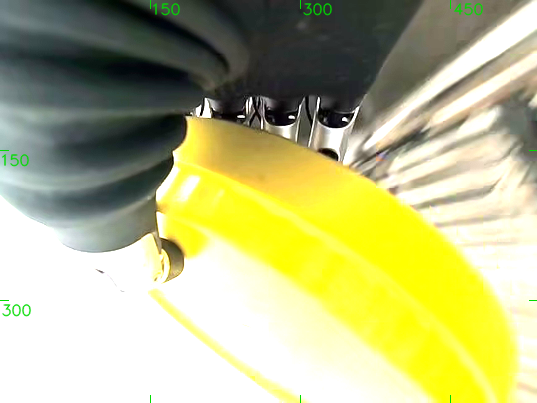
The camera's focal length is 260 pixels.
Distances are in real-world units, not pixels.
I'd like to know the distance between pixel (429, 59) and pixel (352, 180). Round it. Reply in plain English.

I'd say 5in.

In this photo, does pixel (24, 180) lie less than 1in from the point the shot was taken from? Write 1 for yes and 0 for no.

0

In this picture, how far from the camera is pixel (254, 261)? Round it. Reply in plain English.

3in or so.

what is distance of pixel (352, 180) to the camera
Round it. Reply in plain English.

Estimated at 3in.

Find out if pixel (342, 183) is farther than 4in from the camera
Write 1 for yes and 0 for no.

0

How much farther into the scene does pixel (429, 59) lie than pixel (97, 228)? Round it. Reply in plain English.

Approximately 4in.

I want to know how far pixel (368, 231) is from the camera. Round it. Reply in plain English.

Somewhere near 3in.

